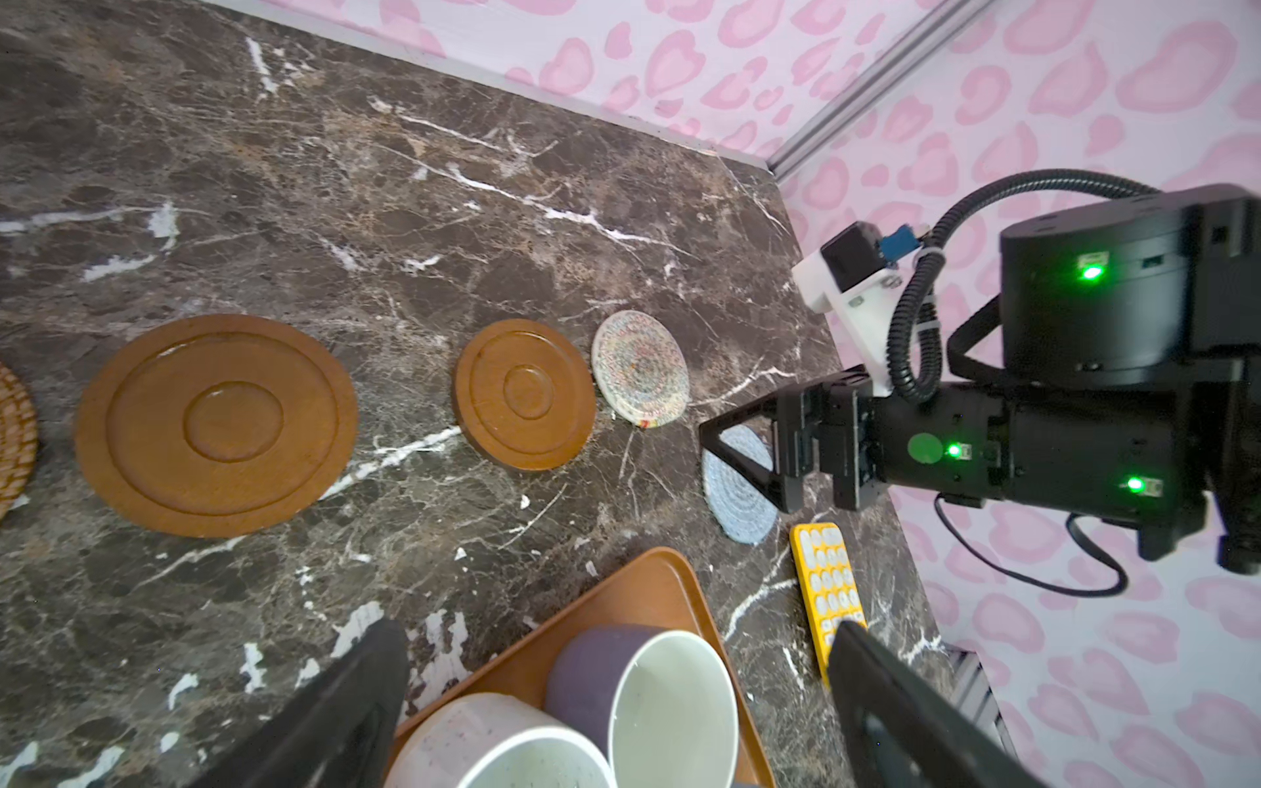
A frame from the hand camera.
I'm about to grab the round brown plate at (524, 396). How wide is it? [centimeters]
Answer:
10.6 cm
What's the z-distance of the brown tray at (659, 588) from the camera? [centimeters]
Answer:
34.5 cm
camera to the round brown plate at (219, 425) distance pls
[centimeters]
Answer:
22.5 cm
